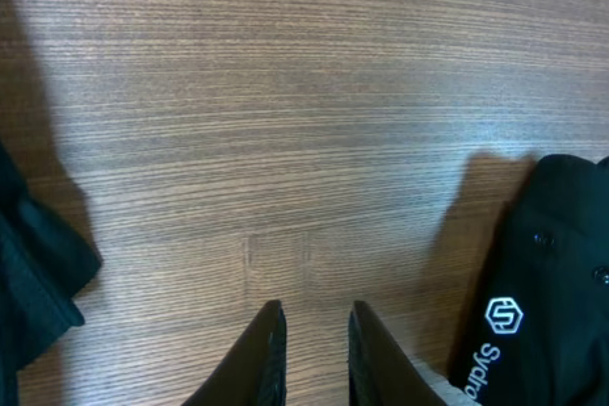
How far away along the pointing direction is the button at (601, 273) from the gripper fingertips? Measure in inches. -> Approx. 5.2 in.
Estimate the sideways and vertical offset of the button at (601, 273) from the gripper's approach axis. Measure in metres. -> The gripper should go 0.170 m right and 0.096 m down.
